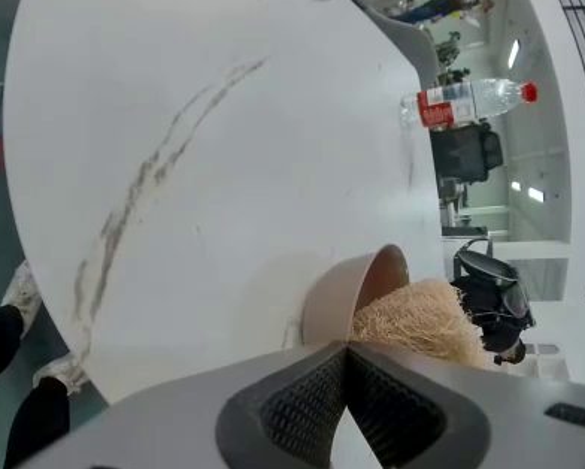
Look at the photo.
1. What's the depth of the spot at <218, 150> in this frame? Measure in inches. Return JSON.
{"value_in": 4.5}
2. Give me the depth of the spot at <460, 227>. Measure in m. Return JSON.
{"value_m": 2.423}
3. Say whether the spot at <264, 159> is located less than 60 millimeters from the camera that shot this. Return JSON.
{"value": false}
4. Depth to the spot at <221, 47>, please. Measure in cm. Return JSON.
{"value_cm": 10.8}
